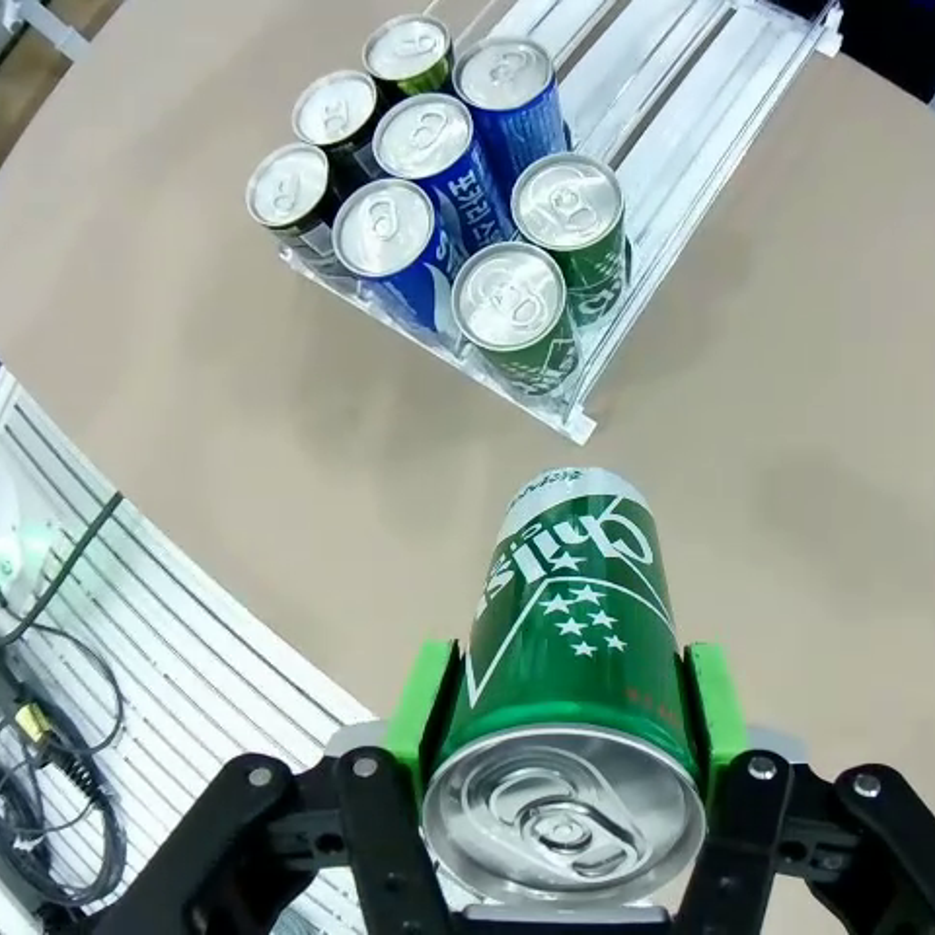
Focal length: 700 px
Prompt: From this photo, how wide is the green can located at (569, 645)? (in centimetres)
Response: 4.2 centimetres

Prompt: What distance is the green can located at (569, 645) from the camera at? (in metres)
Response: 0.122 metres

